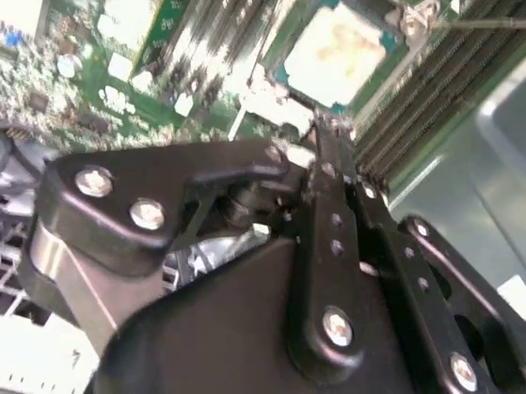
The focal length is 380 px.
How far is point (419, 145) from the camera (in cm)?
23.6
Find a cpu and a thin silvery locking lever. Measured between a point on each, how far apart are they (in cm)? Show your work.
Cpu: pixel (334, 48), depth: about 19.3 cm
Thin silvery locking lever: pixel (489, 24), depth: about 19.4 cm
Gap across the image: about 8.3 cm
Depth gap = 19.4 - 19.3 = 0.1 cm
Total distance = sqrt(gap across the image^2 + depth gap^2) = sqrt(8.3^2 + 0.1^2) = 8.3 cm
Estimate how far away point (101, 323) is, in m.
0.060
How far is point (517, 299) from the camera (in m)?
0.152
